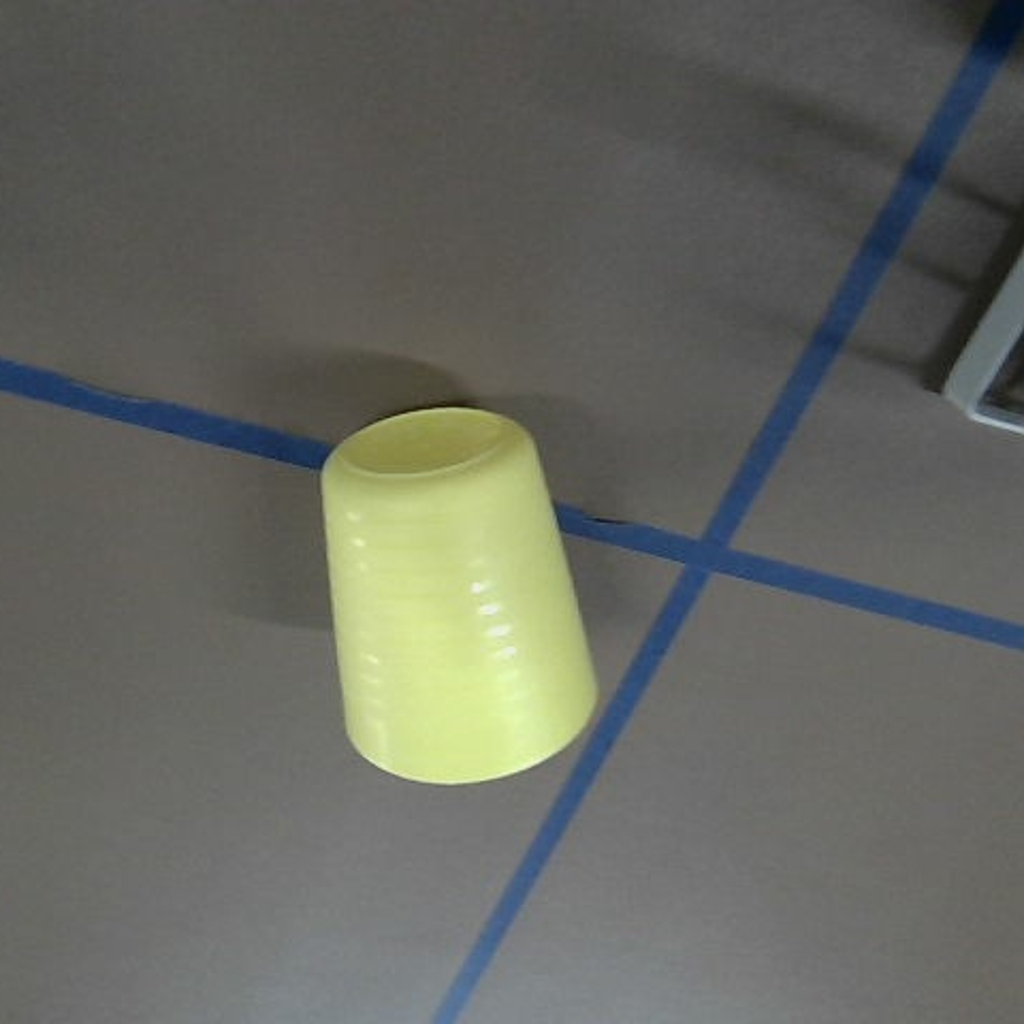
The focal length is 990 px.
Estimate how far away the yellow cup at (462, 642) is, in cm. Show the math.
Actual span ≈ 10.0 cm
Edge pixels: (433, 411), (480, 779)
Apparent span = sqrt((480 - 433)^2 + (779 - 411)^2) = 371 px
Depth = focal length * actual span / apparent span = 990 * 10.0 / 371 = 26.7 cm
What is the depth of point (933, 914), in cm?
43.8
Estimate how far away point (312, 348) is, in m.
0.274
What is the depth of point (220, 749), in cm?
35.2
